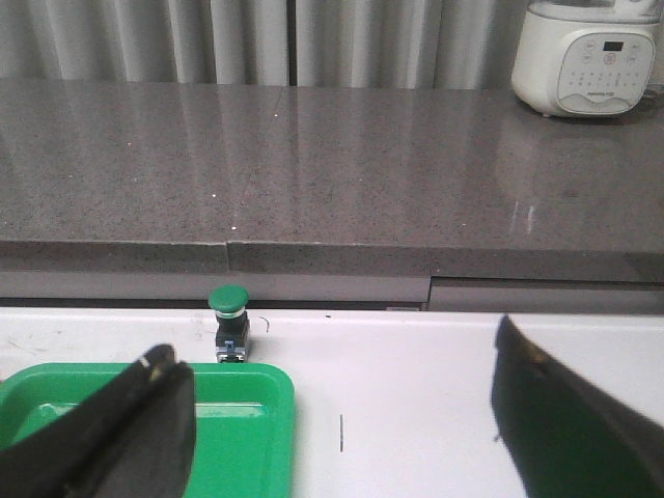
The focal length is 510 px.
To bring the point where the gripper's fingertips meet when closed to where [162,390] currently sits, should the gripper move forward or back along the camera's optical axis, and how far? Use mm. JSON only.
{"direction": "back", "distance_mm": 18}

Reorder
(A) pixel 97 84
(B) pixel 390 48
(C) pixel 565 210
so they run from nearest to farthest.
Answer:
(C) pixel 565 210, (A) pixel 97 84, (B) pixel 390 48

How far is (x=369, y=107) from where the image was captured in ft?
3.165

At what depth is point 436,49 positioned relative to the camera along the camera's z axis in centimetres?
111.1

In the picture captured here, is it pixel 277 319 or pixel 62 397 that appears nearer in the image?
pixel 62 397

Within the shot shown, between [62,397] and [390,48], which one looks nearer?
[62,397]

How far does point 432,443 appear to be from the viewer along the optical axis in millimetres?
447

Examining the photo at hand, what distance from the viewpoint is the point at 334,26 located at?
108.5cm

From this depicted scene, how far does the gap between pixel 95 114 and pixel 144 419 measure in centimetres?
90.8

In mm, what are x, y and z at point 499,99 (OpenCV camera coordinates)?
(340, -275, 1023)

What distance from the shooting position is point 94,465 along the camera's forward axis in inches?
2.95

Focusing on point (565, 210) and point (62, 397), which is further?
point (565, 210)

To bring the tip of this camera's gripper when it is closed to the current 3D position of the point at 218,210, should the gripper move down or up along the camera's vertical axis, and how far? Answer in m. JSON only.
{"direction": "up", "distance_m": 0.064}

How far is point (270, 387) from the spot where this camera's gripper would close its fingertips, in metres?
0.371

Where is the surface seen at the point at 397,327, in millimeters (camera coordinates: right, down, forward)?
(78, 102, 575)

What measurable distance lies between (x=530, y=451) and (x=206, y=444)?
39.8 centimetres

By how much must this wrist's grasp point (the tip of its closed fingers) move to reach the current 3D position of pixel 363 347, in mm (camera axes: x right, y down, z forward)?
(34, 86, 432)

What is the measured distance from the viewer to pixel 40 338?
0.552 metres

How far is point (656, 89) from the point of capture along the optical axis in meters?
1.045

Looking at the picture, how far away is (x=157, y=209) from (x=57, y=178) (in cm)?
16.7

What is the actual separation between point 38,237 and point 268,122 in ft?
1.426

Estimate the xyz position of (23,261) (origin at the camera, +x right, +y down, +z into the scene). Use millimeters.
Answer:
(-331, 27, 559)

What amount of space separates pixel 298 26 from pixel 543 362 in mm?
1081

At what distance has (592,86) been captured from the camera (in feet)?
2.821

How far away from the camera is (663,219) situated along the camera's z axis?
0.608 m

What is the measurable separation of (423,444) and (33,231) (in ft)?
1.499

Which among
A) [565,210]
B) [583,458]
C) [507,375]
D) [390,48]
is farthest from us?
[390,48]
